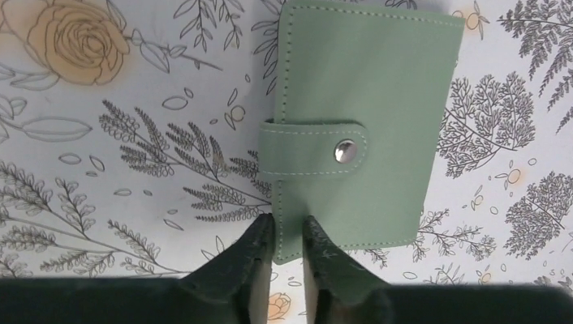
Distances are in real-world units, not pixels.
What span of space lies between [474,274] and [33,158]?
23.7cm

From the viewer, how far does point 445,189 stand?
181mm

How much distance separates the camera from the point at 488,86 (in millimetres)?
167

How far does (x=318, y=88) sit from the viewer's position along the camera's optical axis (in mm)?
131

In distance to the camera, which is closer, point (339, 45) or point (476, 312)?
point (476, 312)

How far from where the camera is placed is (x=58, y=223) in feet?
0.423

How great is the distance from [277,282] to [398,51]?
0.385 ft

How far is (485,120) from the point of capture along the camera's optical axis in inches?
6.85

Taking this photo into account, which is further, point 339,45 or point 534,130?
point 534,130

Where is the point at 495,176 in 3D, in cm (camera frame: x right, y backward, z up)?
(11.6, -19.0, -0.8)

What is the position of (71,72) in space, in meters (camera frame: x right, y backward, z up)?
(-0.070, -0.115, 0.029)

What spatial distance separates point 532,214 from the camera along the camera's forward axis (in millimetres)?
211

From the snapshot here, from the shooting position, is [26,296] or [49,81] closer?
[26,296]

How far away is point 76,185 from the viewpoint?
127 mm

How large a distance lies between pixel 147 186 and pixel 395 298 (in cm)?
12.1

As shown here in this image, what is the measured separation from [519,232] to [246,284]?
0.689 feet

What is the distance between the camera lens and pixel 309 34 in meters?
0.124

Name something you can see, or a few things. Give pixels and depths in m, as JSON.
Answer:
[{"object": "card holder", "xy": [368, 84], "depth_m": 0.135}]
